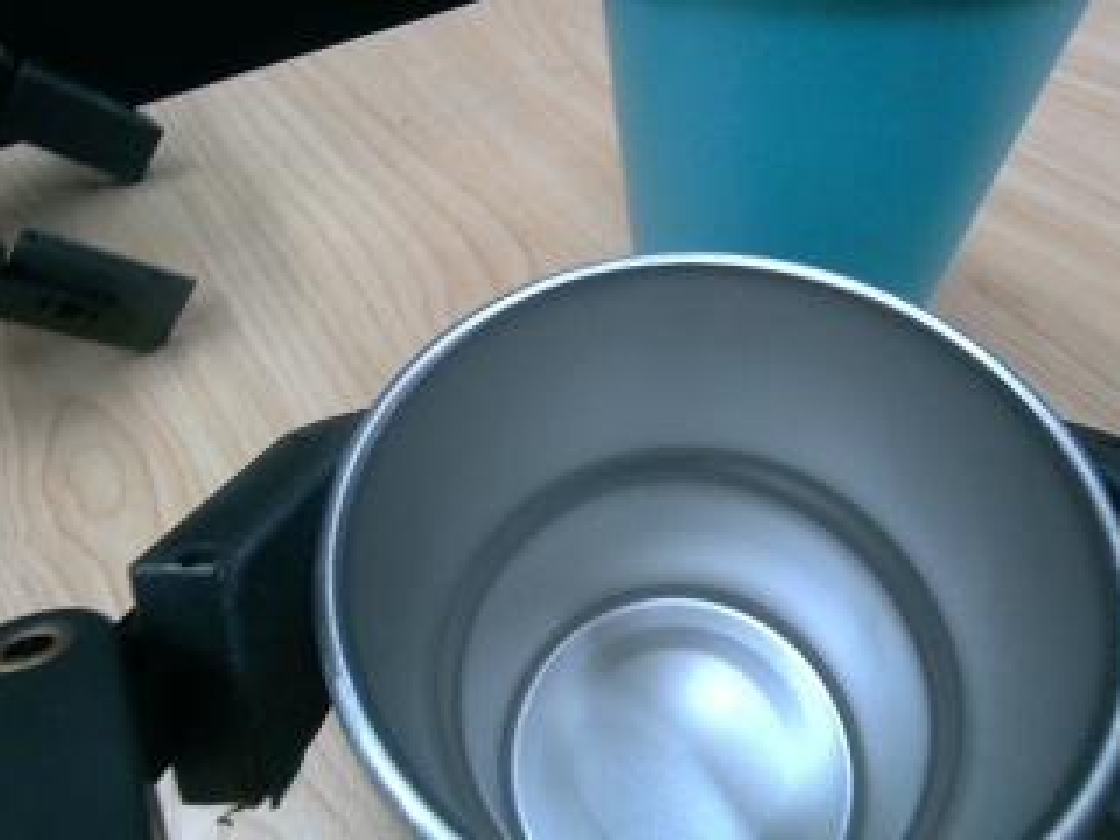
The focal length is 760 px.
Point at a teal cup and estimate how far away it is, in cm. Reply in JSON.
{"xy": [820, 113], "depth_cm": 10.7}
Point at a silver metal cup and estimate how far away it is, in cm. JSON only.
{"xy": [726, 586], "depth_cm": 11.3}
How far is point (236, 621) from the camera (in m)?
0.061
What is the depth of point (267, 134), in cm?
28.7
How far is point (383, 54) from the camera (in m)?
0.326
